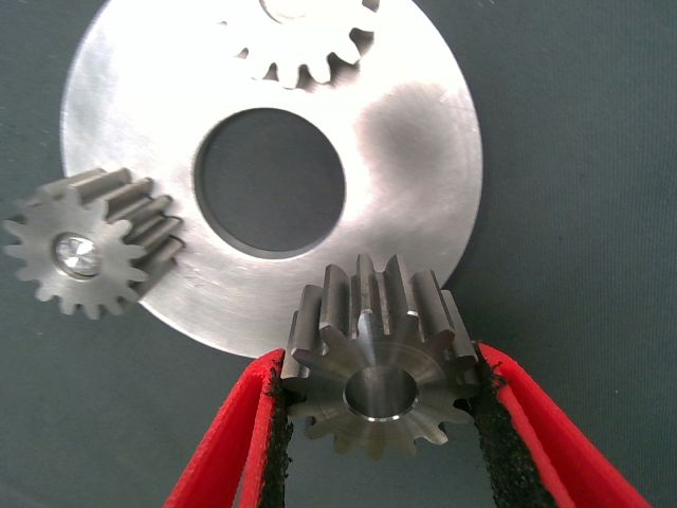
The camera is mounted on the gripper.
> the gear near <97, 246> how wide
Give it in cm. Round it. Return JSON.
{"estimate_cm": 5}
